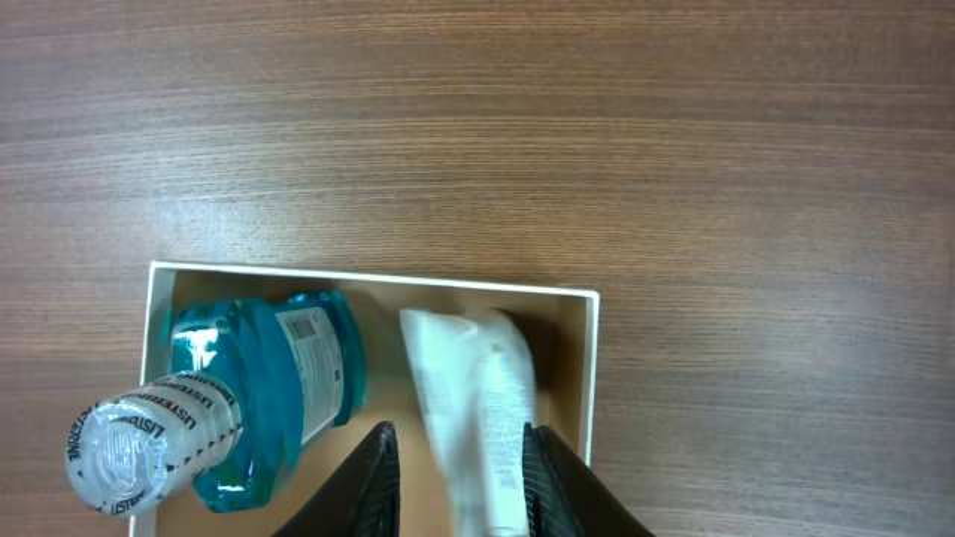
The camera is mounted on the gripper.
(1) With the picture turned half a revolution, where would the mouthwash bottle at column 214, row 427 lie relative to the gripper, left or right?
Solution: Right.
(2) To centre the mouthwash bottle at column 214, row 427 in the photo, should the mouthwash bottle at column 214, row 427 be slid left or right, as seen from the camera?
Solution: Right.
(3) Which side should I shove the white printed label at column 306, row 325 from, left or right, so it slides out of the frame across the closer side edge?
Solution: Right.
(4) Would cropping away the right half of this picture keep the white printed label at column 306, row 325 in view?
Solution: Yes.
